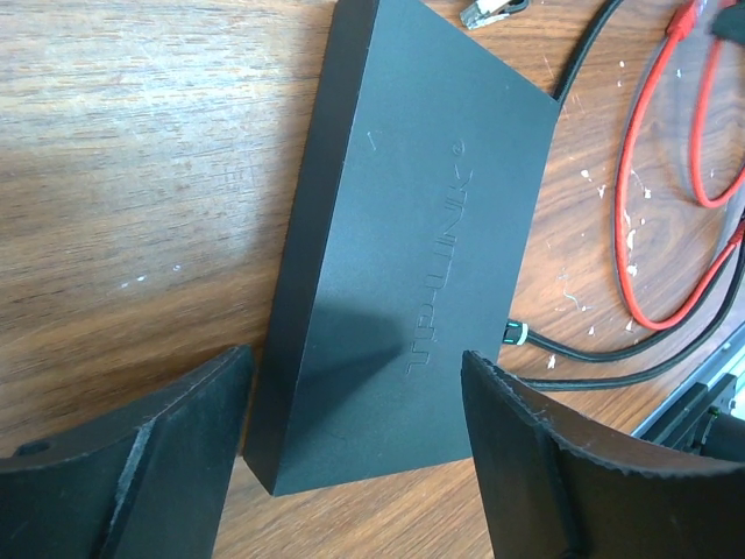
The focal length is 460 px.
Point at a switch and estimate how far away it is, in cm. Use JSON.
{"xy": [431, 210], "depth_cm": 15.6}
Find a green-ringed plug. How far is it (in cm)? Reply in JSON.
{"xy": [518, 335], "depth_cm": 22.3}
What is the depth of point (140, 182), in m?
0.122
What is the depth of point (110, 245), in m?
0.121
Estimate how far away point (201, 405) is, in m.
0.105
